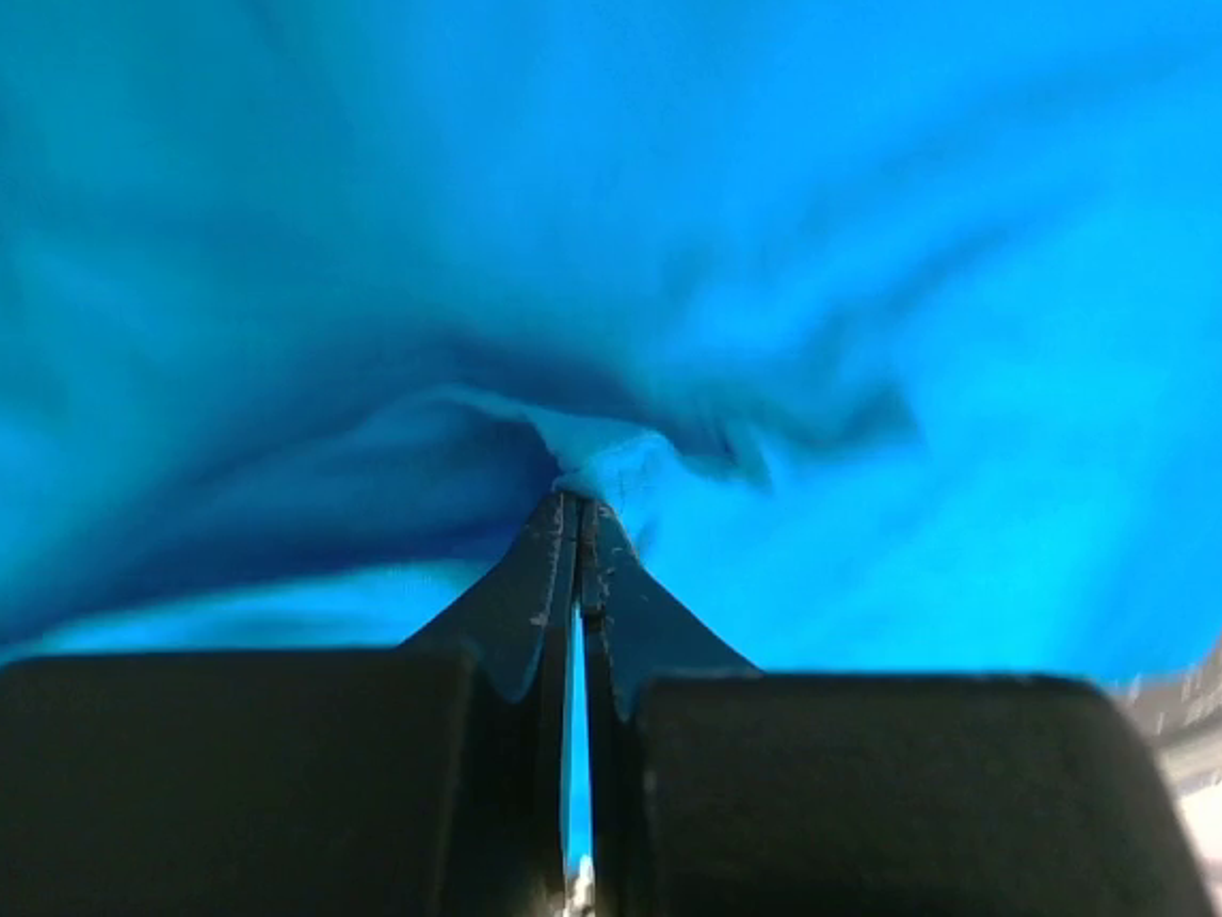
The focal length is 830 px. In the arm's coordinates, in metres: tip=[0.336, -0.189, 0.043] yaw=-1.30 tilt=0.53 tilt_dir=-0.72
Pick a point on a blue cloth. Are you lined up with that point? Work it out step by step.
Blue cloth: at (813, 229)
Going straight down, the gripper lands at: (516, 431)
Offset right in the picture: about 0.070 m
Offset up in the picture: about 0.034 m
Picture right, in the arm's axes = (cos(yaw), sin(yaw)) = (cos(-1.30), sin(-1.30)) = (0.267, -0.964)
Picture up, in the arm's axes = (-sin(yaw), cos(yaw)) = (0.964, 0.267)
Move = offset right * picture right + offset up * picture up = 0.070 * (0.267, -0.964) + 0.034 * (0.964, 0.267) = (0.051, -0.058) m
Goal = tip + move = (0.336, -0.189) + (0.051, -0.058) = (0.387, -0.247) m
Distance to move = sqrt(0.051^2 + (-0.058)^2) = 0.077 m
Lined up (within 0.02 m)? 0.077 >= 0.02, so no
